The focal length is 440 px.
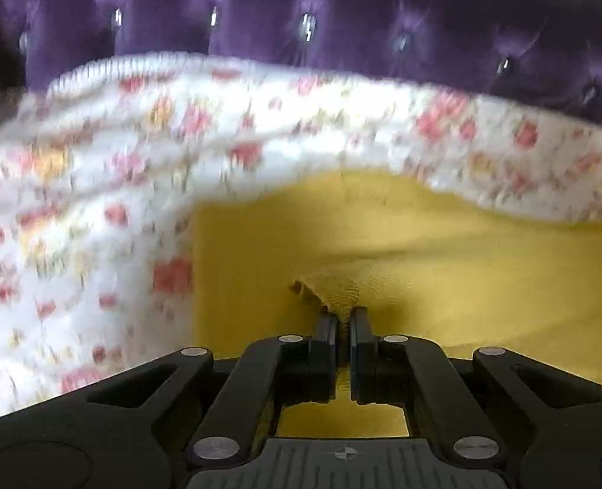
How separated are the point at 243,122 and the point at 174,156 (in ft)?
0.200

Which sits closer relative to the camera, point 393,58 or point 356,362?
point 356,362

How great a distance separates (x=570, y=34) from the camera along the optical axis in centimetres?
30.5

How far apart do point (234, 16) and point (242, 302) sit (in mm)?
286

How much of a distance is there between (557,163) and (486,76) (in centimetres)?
10.3

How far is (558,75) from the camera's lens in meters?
0.326

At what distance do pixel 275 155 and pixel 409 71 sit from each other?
0.174m

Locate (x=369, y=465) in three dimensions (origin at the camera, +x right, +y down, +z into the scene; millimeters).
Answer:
(9, 33, 59)

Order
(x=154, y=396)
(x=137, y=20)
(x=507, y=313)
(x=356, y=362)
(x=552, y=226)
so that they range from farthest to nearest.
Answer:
(x=137, y=20)
(x=552, y=226)
(x=507, y=313)
(x=356, y=362)
(x=154, y=396)

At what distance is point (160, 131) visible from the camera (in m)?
0.292

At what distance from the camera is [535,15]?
307 millimetres

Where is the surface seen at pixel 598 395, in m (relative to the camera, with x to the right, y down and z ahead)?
(0.057, 0.031, 0.068)

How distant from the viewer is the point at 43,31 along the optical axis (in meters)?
0.338

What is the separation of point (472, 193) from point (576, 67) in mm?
192

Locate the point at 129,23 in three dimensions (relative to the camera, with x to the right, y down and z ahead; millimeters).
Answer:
(-165, -202, 353)

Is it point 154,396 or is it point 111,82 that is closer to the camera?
point 154,396

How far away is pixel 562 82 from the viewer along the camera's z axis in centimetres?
32.8

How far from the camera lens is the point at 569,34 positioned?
305 mm

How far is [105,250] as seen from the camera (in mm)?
213

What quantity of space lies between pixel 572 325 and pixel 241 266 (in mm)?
164

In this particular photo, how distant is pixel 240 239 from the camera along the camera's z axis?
212mm

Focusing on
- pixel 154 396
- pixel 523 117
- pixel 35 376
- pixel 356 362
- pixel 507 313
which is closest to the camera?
pixel 154 396

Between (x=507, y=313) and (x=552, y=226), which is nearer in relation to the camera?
(x=507, y=313)
